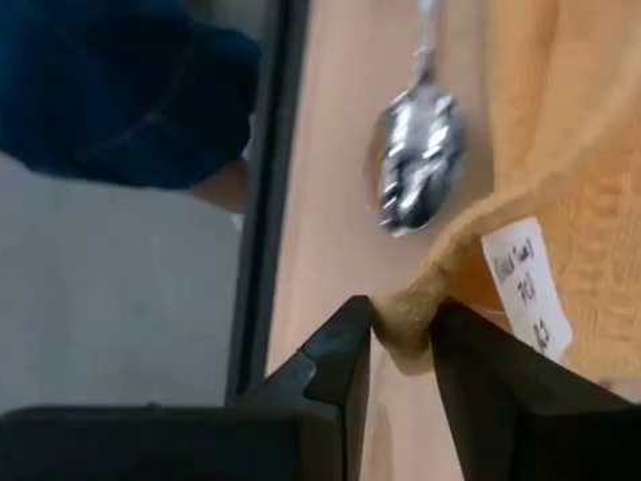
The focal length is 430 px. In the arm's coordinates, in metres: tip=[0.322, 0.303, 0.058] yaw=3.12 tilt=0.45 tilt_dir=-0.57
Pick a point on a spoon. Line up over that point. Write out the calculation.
Spoon: at (419, 147)
Where the gripper would land: (403, 314)
Offset right in the image ~ -0.008 m (measured parallel to the ground, though from here the point appears right of the landing spot)
Offset up in the image ~ 0.045 m
Image right, in the arm's axes = (cos(yaw), sin(yaw)) = (cos(3.12), sin(3.12)) = (-1.000, 0.022)
Image up, in the arm's axes = (-sin(yaw), cos(yaw)) = (-0.022, -1.000)
Move = offset right * image right + offset up * image up = -0.008 * (-1.000, 0.022) + 0.045 * (-0.022, -1.000) = (0.007, -0.045) m
New position = tip + move = (0.322, 0.303) + (0.007, -0.045) = (0.329, 0.258) m
Distance to move = sqrt(0.007**2 + (-0.045)**2) = 0.046 m
Already lined up (within 0.02 m)? 0.046 >= 0.02, so no
